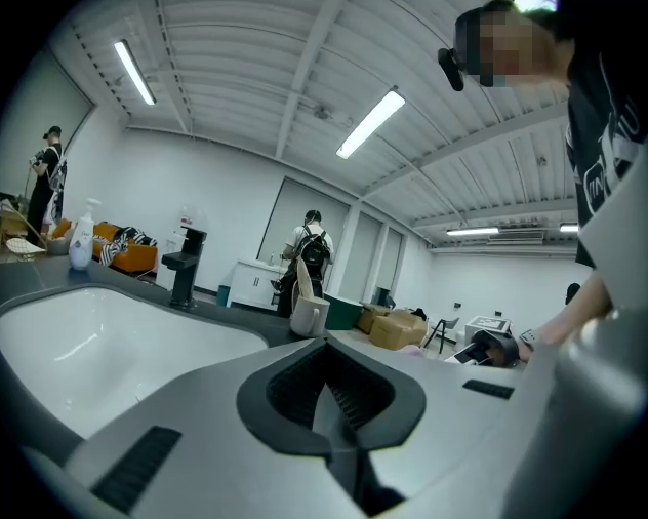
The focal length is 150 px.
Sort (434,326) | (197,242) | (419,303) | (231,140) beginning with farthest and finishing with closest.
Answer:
(419,303) → (434,326) → (231,140) → (197,242)

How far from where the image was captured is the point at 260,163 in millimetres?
2662

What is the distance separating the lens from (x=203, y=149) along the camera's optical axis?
2173 millimetres

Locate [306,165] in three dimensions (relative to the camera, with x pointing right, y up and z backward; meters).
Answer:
(-0.353, 1.869, -2.782)

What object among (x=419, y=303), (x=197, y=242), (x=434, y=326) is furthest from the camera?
(x=419, y=303)

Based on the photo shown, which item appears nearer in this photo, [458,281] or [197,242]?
[197,242]

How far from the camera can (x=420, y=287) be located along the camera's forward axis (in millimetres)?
4338

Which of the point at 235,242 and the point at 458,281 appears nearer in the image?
the point at 235,242

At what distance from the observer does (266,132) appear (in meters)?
2.186

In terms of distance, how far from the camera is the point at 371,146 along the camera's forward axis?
6.705ft

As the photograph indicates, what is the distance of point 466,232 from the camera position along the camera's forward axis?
2.703 metres

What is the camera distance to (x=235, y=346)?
25.5cm

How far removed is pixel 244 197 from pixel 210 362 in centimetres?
305.5

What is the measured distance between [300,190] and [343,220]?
1.167 meters

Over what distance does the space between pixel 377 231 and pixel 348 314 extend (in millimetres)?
2287

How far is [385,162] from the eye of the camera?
7.568 ft

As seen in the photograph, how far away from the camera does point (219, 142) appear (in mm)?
2167

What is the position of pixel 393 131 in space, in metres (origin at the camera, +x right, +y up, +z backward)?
(0.946, 1.747, -1.652)

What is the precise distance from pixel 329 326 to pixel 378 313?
964 mm

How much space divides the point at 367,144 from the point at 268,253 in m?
2.576

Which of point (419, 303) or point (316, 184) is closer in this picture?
point (316, 184)

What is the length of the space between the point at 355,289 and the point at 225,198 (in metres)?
3.428

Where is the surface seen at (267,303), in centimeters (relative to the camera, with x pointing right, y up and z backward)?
(-91.1, -70.0, -233.6)
